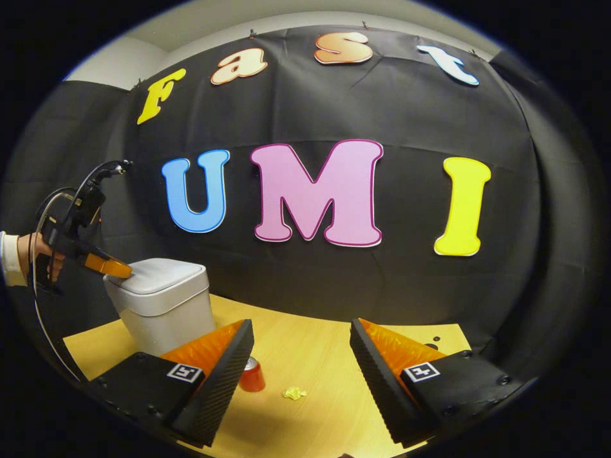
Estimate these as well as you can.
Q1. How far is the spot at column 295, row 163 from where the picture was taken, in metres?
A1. Approximately 0.512 m.

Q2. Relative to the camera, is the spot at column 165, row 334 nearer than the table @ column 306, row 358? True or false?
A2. True.

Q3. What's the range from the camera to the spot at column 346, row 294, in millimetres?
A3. The depth is 586 mm.

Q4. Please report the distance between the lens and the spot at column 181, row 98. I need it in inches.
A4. About 21.2 in.

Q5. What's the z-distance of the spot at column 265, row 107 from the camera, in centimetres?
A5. The depth is 50.9 cm.

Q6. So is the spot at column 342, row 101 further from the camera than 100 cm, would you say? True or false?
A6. False.

